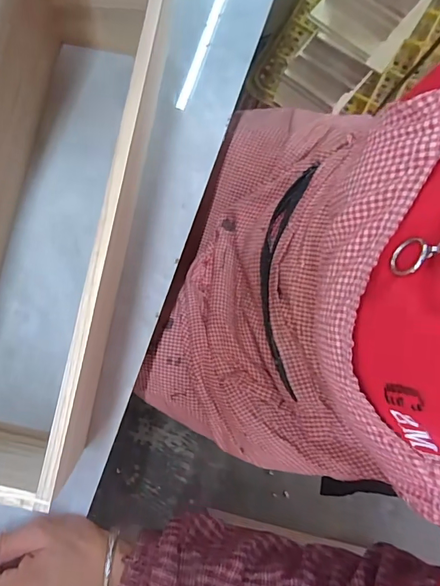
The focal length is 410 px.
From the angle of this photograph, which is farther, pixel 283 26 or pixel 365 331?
pixel 283 26

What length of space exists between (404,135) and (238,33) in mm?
296

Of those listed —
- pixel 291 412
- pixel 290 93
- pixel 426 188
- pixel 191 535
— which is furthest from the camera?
pixel 290 93

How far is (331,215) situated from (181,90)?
23.3cm

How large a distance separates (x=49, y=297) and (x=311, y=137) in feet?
1.158

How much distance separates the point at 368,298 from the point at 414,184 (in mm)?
60

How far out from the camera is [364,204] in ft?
0.831

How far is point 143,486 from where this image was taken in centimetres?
99.1

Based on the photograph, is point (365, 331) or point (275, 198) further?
point (275, 198)

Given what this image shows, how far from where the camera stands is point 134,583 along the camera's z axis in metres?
0.299

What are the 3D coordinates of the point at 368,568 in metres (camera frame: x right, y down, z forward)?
(0.092, 0.185, 0.304)

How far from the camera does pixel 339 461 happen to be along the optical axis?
1.398ft

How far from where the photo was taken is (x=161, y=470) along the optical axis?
101.0 cm

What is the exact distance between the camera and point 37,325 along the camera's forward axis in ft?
1.169

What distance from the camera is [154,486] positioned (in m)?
1.001

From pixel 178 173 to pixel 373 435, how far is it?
285mm

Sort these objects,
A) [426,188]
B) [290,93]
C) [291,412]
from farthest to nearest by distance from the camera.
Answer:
[290,93] → [291,412] → [426,188]

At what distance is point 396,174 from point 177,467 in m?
0.945

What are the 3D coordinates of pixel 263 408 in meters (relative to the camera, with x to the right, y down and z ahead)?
(0.035, 0.117, 0.439)

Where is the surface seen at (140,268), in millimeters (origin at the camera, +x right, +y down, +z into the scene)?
(-82, -24, 384)

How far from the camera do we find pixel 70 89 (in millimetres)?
399

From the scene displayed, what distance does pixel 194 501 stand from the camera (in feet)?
3.337
